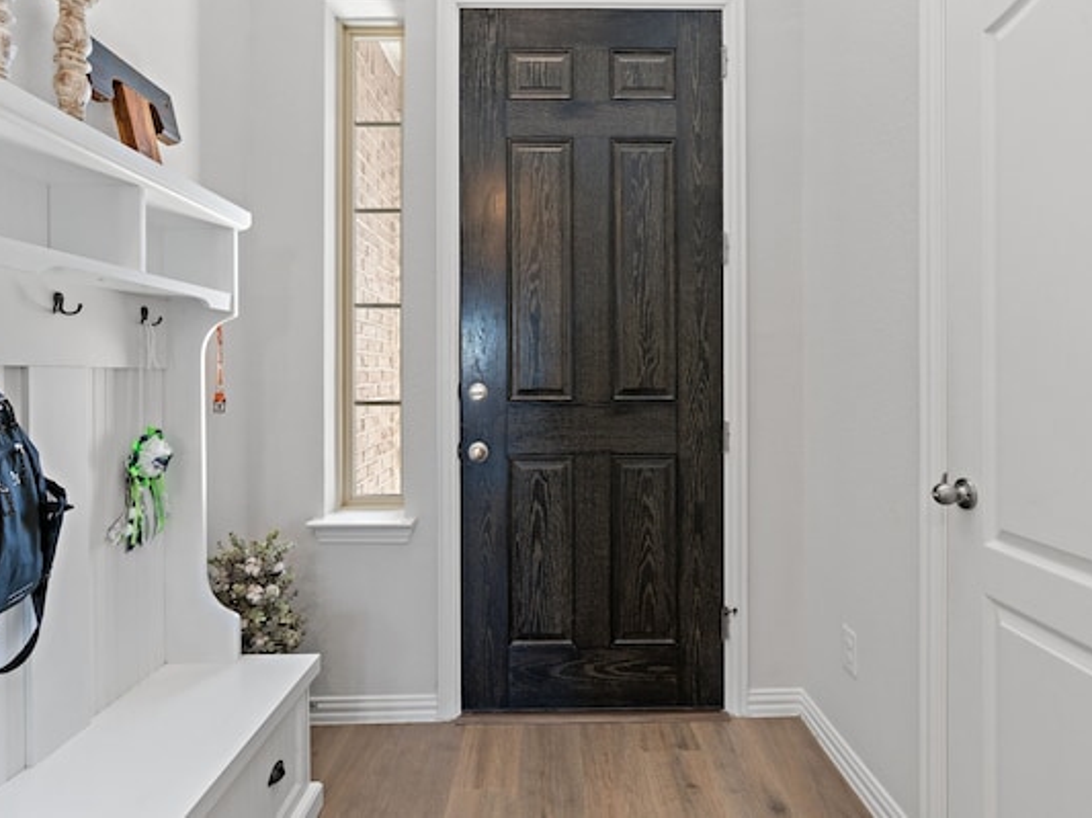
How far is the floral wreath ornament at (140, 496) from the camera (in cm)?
186.5
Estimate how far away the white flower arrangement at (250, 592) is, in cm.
241.4
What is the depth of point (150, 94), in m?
1.786
